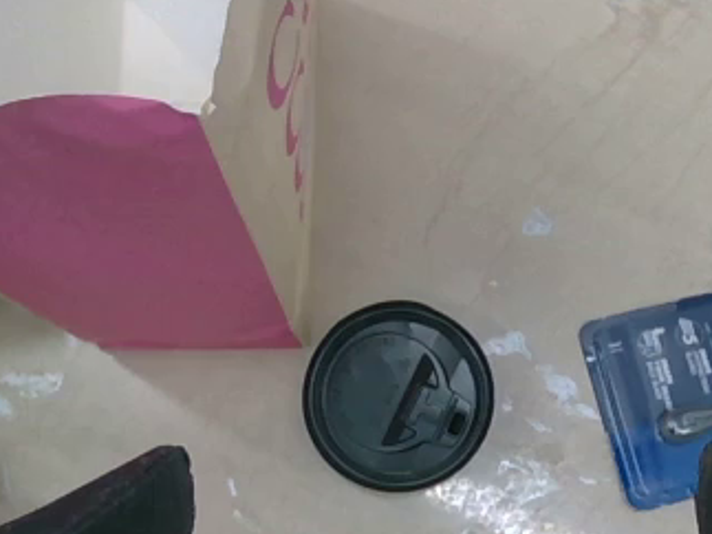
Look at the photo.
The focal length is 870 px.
[INFO] depth at the black lid: 17.0 inches
[INFO] the black lid - width: 3.6 inches
